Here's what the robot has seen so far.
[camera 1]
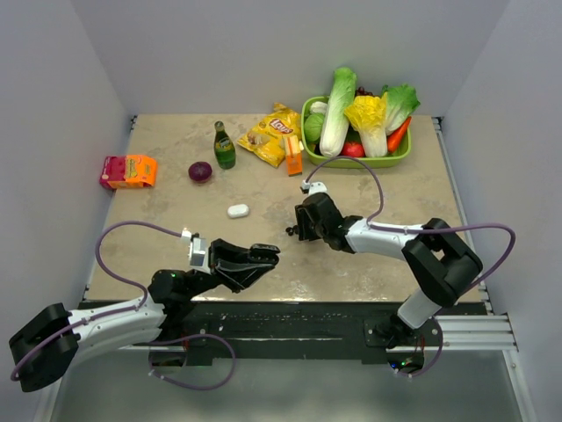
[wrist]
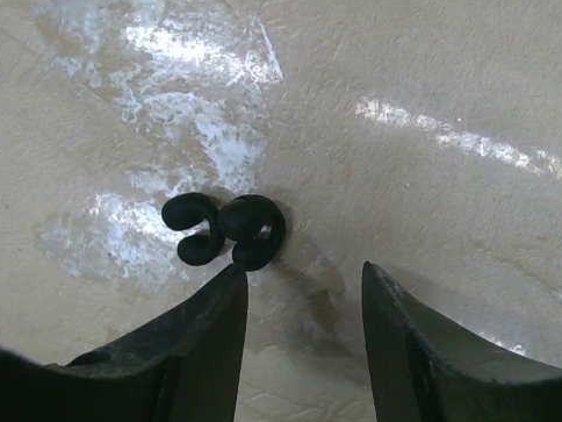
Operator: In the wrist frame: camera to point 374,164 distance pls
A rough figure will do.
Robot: 6 in.
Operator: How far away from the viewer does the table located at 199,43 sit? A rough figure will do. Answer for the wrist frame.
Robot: 7 in.
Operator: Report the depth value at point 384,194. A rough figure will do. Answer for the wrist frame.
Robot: 6 in.
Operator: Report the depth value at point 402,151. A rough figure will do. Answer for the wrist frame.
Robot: 6 in.
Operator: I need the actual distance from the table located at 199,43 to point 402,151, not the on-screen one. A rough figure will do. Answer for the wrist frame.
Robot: 3 in.
